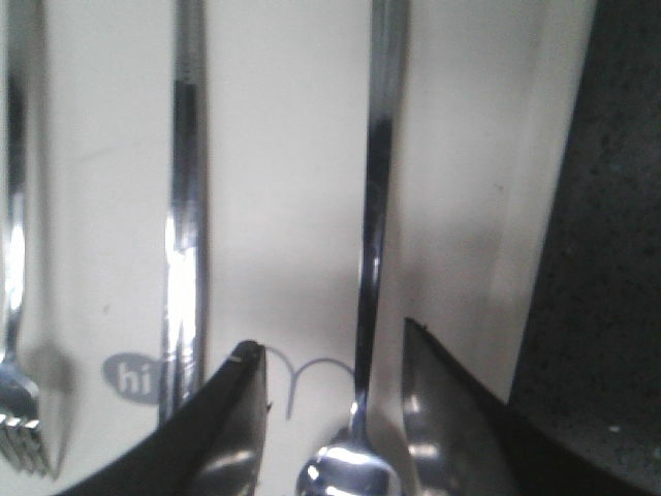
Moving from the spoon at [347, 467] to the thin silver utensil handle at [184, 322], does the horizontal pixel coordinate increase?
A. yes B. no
B
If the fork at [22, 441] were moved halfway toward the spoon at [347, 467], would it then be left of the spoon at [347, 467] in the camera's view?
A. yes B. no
A
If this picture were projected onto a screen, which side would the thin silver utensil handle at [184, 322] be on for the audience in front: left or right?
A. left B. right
A
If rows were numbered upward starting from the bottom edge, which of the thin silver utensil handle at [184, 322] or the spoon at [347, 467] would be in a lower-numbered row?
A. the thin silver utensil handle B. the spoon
B
